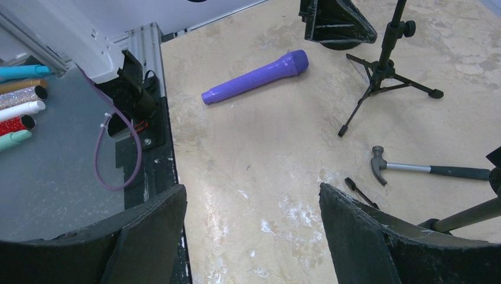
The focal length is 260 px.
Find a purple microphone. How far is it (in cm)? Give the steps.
Position in the image: (291, 64)
Edges: (206, 104), (306, 57)
Apparent size = √((306 - 206)² + (104 - 57)²) = 110 px
True size ≈ 23.0 cm
Depth = focal length · true size / apparent size = 260 · 23.0 / 110 = 54.4 cm
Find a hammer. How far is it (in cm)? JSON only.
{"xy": [467, 173], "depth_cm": 38.3}
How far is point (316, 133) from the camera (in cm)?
48.0
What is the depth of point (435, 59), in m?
0.49
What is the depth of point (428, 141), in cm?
42.8
